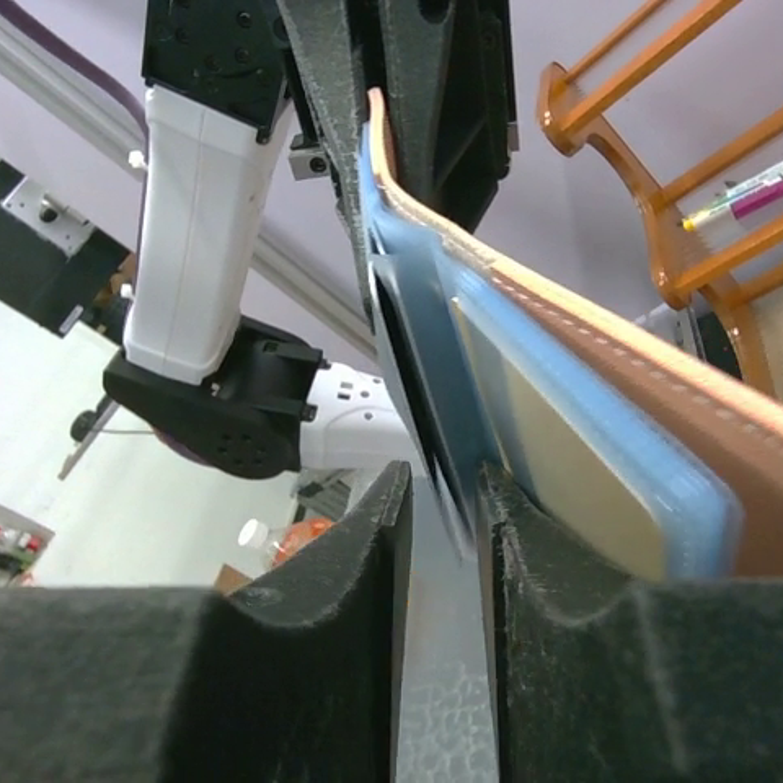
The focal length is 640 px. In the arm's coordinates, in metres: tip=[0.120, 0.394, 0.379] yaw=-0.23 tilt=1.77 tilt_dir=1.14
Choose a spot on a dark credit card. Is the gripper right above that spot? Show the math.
Dark credit card: at (416, 367)
Spot straight below the gripper: right of the image
Offset right in the image: about 0.014 m (measured parallel to the ground, though from here the point appears left of the landing spot)
Offset up in the image: about 0.003 m
Image right, in the arm's axes = (cos(yaw), sin(yaw)) = (cos(-0.23), sin(-0.23)) = (0.974, -0.228)
Image up, in the arm's axes = (-sin(yaw), cos(yaw)) = (0.228, 0.974)
Move = offset right * image right + offset up * image up = 0.014 * (0.974, -0.228) + 0.003 * (0.228, 0.974) = (0.014, 0.000) m
Goal = tip + move = (0.120, 0.394) + (0.014, 0.000) = (0.134, 0.394) m
Distance to move = sqrt(0.014^2 + 0.000^2) = 0.014 m
Lined up (within 0.02 m)? 0.014 < 0.02, so yes
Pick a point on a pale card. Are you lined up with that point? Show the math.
Pale card: at (566, 473)
Spot straight below the gripper: right of the image
Offset right in the image: about 0.035 m (measured parallel to the ground, though from here the point appears left of the landing spot)
Offset up in the image: about -0.035 m
Image right, in the arm's axes = (cos(yaw), sin(yaw)) = (cos(-0.23), sin(-0.23)) = (0.974, -0.228)
Image up, in the arm's axes = (-sin(yaw), cos(yaw)) = (0.228, 0.974)
Move = offset right * image right + offset up * image up = 0.035 * (0.974, -0.228) + (-0.035) * (0.228, 0.974) = (0.026, -0.042) m
Goal = tip + move = (0.120, 0.394) + (0.026, -0.042) = (0.146, 0.352) m
Distance to move = sqrt(0.026^2 + (-0.042)^2) = 0.049 m
Lined up (within 0.02 m)? 0.049 >= 0.02, so no
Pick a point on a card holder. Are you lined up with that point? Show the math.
Card holder: at (715, 408)
Spot straight below the gripper: right of the image
Offset right in the image: about 0.060 m (measured parallel to the ground, though from here the point appears left of the landing spot)
Offset up in the image: about -0.047 m
Image right, in the arm's axes = (cos(yaw), sin(yaw)) = (cos(-0.23), sin(-0.23)) = (0.974, -0.228)
Image up, in the arm's axes = (-sin(yaw), cos(yaw)) = (0.228, 0.974)
Move = offset right * image right + offset up * image up = 0.060 * (0.974, -0.228) + (-0.047) * (0.228, 0.974) = (0.048, -0.059) m
Goal = tip + move = (0.120, 0.394) + (0.048, -0.059) = (0.168, 0.335) m
Distance to move = sqrt(0.048^2 + (-0.059)^2) = 0.076 m
Lined up (within 0.02 m)? 0.076 >= 0.02, so no
